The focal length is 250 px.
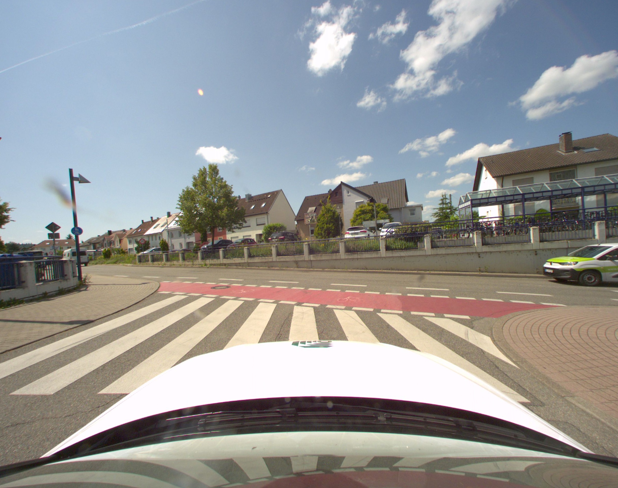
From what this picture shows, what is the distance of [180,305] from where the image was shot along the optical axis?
6.65 m

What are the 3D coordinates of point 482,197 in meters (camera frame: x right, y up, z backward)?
(11.09, 2.92, -15.74)

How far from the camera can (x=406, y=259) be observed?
1489 cm

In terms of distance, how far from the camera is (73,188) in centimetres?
1205

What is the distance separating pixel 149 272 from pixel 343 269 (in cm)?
1378

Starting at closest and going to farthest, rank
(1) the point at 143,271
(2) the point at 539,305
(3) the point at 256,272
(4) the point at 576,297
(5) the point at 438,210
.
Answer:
(2) the point at 539,305 < (4) the point at 576,297 < (3) the point at 256,272 < (1) the point at 143,271 < (5) the point at 438,210

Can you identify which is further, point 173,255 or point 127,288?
point 173,255

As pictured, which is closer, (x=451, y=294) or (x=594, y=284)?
(x=451, y=294)

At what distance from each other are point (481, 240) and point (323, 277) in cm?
896

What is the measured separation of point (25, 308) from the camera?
258 inches

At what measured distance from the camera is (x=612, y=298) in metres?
7.75

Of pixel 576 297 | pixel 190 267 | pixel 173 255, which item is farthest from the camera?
pixel 173 255

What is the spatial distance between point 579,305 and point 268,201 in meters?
44.7

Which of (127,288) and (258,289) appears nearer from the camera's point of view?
(258,289)

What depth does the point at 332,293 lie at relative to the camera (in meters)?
8.34

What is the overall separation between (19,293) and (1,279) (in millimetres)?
627

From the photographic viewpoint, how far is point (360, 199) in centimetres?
3569

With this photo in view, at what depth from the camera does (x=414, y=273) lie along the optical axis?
46.9 feet

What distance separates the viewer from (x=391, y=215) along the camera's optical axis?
33.9 meters

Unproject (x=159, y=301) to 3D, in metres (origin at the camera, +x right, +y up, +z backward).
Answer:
(-4.28, -1.63, -7.00)

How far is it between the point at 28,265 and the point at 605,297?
1872cm

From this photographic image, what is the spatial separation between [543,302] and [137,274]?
20.2 metres

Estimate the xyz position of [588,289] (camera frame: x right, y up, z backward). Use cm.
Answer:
(1057, -171, -929)
